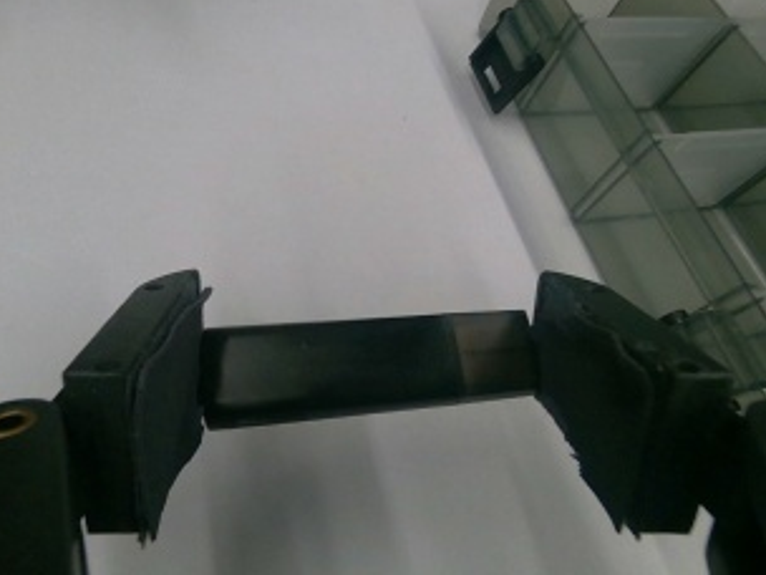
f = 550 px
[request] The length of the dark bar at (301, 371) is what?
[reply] 5.1 cm
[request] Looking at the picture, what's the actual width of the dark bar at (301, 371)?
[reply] 1.4 cm
